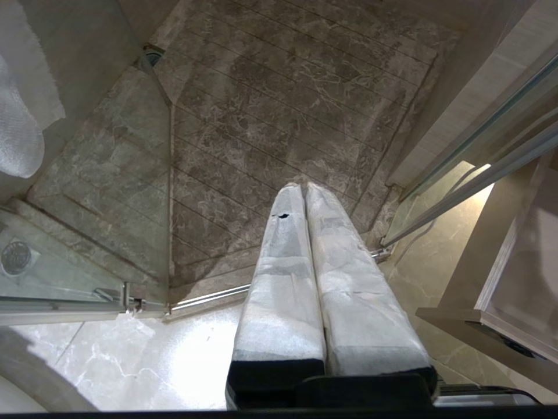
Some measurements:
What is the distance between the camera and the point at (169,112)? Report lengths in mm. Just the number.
1025

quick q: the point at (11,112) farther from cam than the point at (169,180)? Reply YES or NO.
NO.

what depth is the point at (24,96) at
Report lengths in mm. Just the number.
304

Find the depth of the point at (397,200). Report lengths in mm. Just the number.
1001

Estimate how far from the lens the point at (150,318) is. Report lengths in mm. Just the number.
924

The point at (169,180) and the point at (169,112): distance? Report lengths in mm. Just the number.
189

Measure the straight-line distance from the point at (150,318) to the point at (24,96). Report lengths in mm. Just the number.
726

